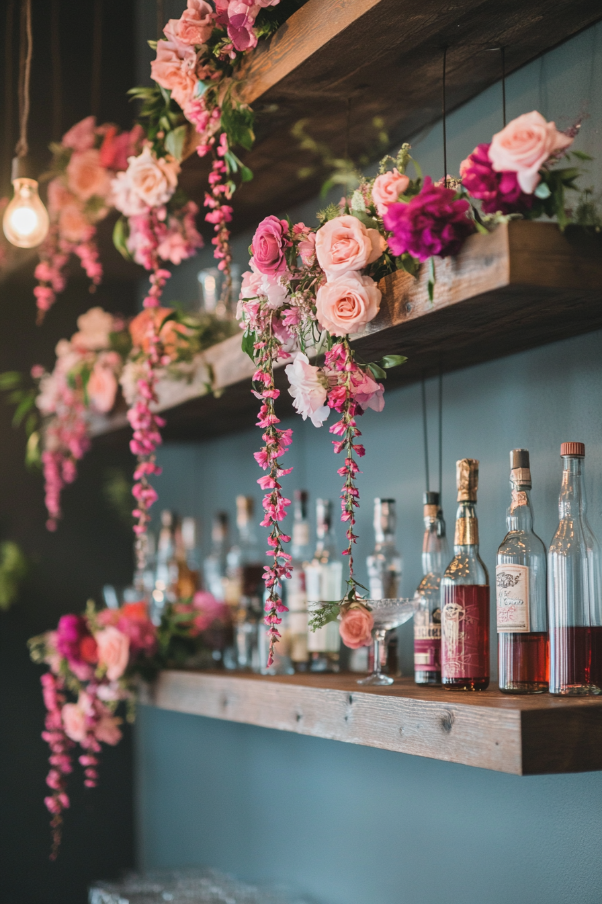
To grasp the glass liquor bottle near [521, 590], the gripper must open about 0.06 m.
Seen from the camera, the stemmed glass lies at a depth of 2.05 m.
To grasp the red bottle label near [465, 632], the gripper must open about 0.06 m.
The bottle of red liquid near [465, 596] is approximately 0.06 m in width.
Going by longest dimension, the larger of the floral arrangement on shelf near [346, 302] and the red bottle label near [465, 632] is the floral arrangement on shelf.
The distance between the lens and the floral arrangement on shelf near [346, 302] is 1.83 m.
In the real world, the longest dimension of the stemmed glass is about 0.12 m.
